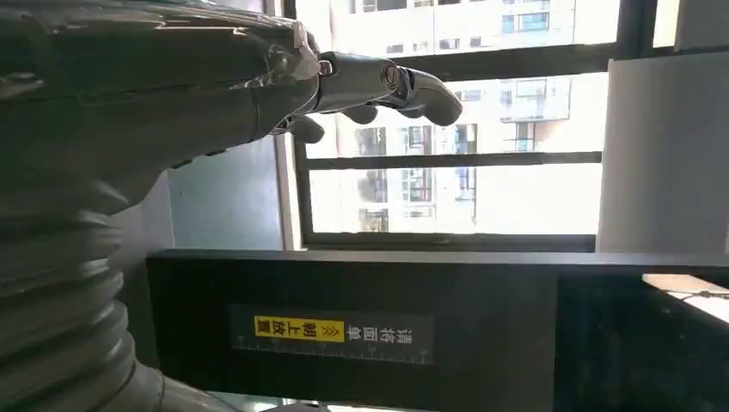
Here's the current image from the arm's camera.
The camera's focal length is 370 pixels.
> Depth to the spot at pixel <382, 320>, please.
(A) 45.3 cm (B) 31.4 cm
(B) 31.4 cm
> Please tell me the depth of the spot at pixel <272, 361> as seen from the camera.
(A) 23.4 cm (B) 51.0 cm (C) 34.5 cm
(C) 34.5 cm
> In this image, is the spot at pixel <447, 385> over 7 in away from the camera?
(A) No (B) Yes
(B) Yes
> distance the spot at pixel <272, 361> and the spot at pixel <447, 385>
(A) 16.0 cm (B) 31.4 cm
(A) 16.0 cm
